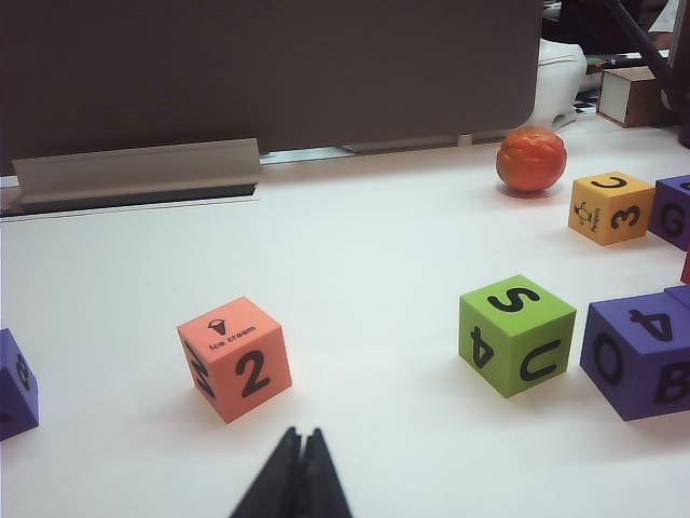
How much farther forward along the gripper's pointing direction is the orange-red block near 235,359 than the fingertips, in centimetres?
15.8
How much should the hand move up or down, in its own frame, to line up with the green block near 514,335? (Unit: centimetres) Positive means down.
+10.7
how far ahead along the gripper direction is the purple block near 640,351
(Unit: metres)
0.140
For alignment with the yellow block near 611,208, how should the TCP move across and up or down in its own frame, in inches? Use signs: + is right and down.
(+9.4, +4.5)
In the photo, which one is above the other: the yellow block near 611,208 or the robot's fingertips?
The yellow block near 611,208.
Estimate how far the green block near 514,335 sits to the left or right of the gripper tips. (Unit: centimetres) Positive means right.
+10.1
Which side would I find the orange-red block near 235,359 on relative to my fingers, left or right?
left
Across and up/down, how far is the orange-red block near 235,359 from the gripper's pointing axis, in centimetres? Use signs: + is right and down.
(-6.5, +12.7)
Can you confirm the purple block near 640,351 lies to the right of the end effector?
Yes.
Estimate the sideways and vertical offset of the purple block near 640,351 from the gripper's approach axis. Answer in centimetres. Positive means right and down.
(+16.1, +9.9)
